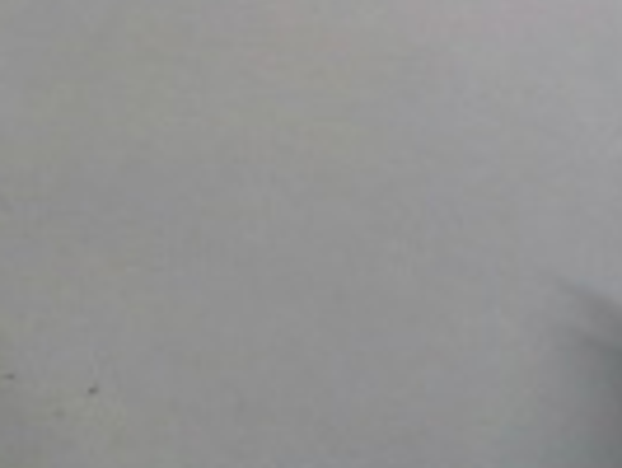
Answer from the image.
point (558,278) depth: 11.4 cm
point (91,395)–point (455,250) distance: 4.2 cm
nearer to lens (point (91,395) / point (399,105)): Point (91,395)
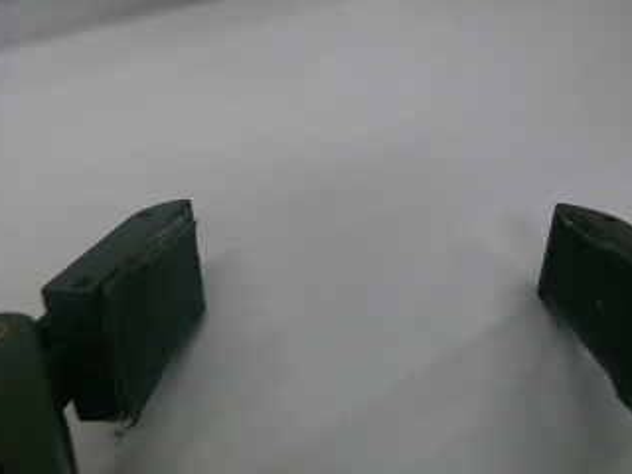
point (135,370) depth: 6.9 cm
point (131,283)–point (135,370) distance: 1.4 cm
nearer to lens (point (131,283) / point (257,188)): Point (131,283)
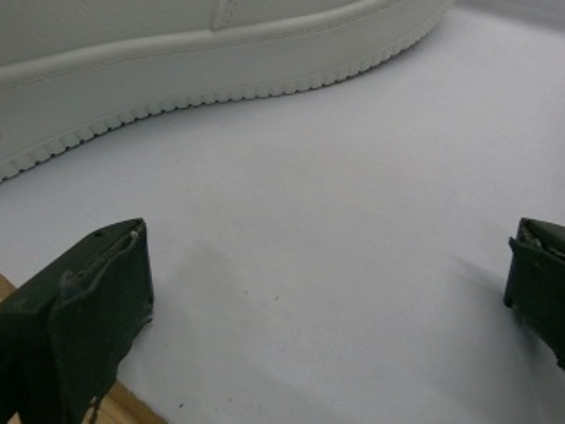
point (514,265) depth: 8.0 cm
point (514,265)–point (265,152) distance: 8.3 cm
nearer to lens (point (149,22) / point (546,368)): Point (546,368)
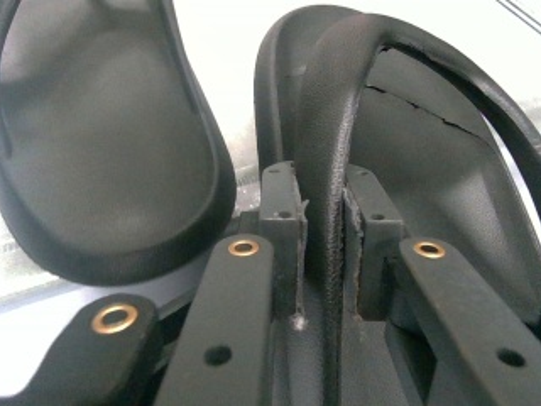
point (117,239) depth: 13.2 cm
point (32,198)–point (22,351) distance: 5.7 cm
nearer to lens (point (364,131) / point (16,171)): Point (16,171)
